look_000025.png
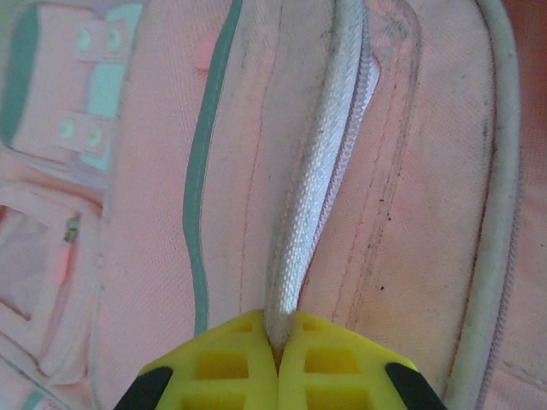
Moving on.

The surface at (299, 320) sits 8.3 cm from the camera.
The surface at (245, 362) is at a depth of 7.2 cm.
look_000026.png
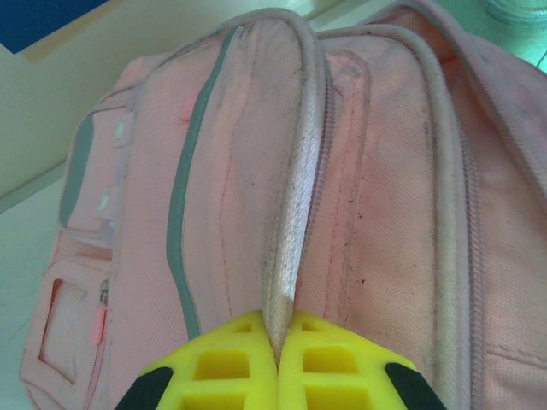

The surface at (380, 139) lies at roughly 11.2 cm from the camera.
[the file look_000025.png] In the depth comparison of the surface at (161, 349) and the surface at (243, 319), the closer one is the surface at (243, 319).
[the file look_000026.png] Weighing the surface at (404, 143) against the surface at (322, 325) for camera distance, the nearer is the surface at (322, 325).
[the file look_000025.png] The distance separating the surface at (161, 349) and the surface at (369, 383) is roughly 13.5 cm.
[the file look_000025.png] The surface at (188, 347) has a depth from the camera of 7.1 cm.
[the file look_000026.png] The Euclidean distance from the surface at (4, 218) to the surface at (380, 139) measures 50.6 cm.
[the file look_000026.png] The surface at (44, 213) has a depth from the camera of 42.4 cm.
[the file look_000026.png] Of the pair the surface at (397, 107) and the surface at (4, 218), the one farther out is the surface at (4, 218).
